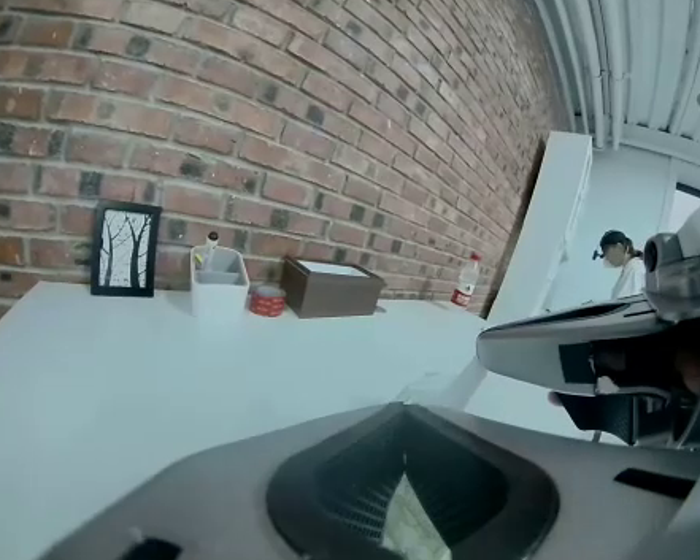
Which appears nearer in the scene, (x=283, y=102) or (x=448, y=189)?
(x=283, y=102)

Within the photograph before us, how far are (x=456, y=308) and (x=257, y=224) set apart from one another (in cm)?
75.4

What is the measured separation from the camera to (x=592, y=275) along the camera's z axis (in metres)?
1.464

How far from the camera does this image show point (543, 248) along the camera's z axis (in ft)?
3.456

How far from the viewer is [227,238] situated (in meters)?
0.465

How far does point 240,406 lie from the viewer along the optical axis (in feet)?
0.778

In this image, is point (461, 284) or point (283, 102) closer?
point (283, 102)

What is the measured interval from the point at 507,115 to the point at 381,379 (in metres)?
1.204

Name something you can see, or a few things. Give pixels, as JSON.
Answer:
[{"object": "greenish pack", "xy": [413, 529]}]

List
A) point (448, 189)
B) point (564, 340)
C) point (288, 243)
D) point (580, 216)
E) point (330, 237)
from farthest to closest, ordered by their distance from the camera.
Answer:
point (580, 216) → point (448, 189) → point (330, 237) → point (288, 243) → point (564, 340)

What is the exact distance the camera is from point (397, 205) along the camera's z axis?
672 mm

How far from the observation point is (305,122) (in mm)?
456

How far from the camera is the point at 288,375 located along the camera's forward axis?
1.011 ft

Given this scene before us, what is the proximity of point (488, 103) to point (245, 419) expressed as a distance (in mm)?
1165

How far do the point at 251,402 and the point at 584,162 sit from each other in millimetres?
1715

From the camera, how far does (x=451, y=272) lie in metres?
0.974

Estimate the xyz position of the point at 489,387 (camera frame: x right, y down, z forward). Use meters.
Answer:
(0.253, 0.205, 0.373)

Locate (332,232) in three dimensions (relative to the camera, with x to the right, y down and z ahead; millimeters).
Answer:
(-44, -117, 591)
